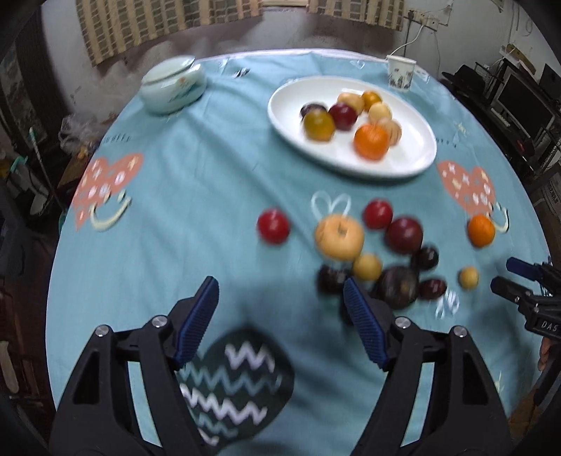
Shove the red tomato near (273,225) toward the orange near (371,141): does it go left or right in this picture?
Right.

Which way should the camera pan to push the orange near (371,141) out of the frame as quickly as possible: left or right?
Left.

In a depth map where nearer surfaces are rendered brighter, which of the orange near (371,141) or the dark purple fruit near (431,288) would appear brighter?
The dark purple fruit.

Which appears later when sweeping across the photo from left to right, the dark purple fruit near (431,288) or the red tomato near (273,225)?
The dark purple fruit.

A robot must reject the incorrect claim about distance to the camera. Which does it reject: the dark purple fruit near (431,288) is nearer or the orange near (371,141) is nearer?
The orange is nearer.

